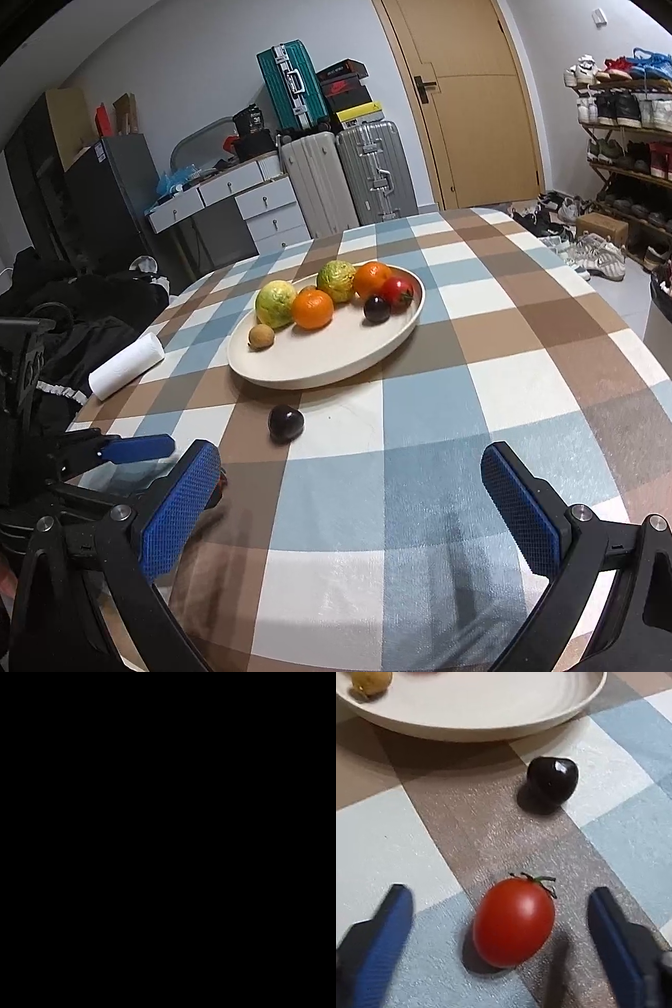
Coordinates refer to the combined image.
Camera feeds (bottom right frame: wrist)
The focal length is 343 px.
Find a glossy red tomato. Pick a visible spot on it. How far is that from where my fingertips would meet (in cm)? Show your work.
Where the fingertips would meet: at (499, 890), depth ≈ 13.1 cm
Glossy red tomato: at (514, 923), depth ≈ 11.2 cm
Forward = object depth - fingertip depth = 11.2 - 13.1 = -1.9 cm
Right of the fingertips ≈ 0.5 cm
Down from the fingertips ≈ 0.7 cm
Total distance = sqrt(forward^2 + right^2 + down^2) = sqrt((-1.9)^2 + 0.5^2 + 0.7^2) = 2.1 cm
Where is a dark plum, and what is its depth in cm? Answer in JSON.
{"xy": [553, 784], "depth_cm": 16.0}
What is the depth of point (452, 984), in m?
0.118
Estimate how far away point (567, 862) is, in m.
0.156
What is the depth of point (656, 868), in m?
0.159
